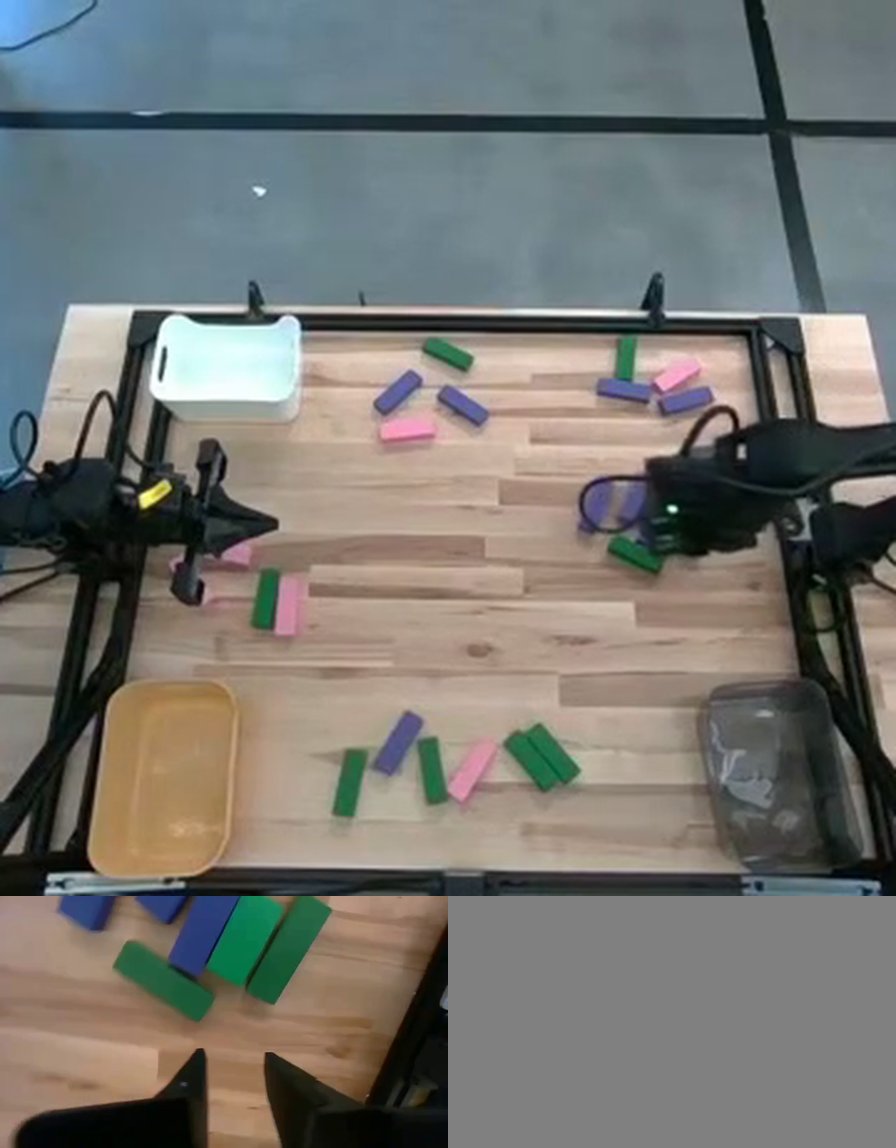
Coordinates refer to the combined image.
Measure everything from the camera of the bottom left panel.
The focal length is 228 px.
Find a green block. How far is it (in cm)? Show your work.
Location: (164, 980)
Endpoints: (121, 951), (207, 1010)
Apparent size = sqrt((207 - 121)^2 + (1010 - 951)^2) = 104 px
Real size: about 7.5 cm
Depth = focal length * real size / apparent size = 228 * 7.5 / 104 = 16.4 cm
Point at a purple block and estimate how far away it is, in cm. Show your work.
Location: (201, 931)
Endpoints: (186, 921), (219, 938)
Apparent size = sqrt((219 - 186)^2 + (938 - 921)^2) = 37 px
Real size: about 2.5 cm
Depth = focal length * real size / apparent size = 228 * 2.5 / 37 = 15.4 cm
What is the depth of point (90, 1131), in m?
0.039
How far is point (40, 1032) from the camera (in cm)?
19.9
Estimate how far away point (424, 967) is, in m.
0.177
